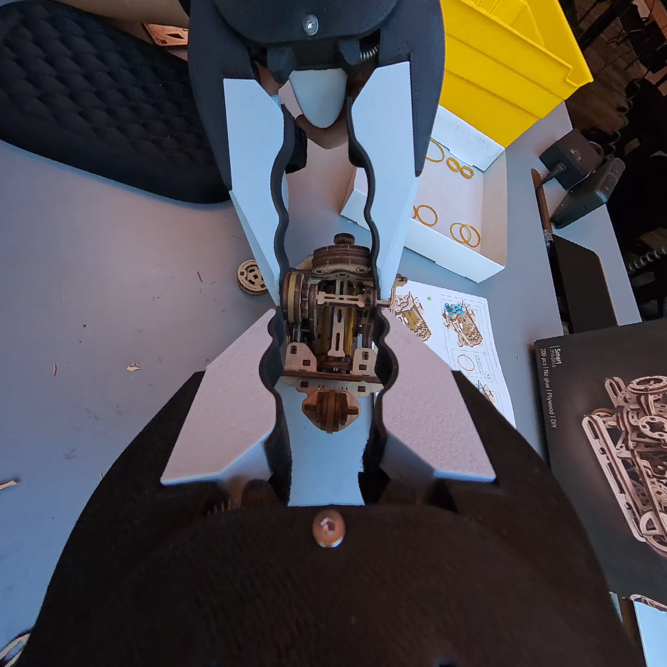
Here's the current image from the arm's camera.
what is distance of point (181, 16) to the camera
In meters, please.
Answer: 0.202 m
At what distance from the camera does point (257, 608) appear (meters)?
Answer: 0.041 m
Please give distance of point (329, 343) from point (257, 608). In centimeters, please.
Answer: 12.8 cm
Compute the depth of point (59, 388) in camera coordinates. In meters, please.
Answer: 0.156 m
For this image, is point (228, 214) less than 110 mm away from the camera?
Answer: No
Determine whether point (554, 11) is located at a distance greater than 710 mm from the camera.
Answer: No
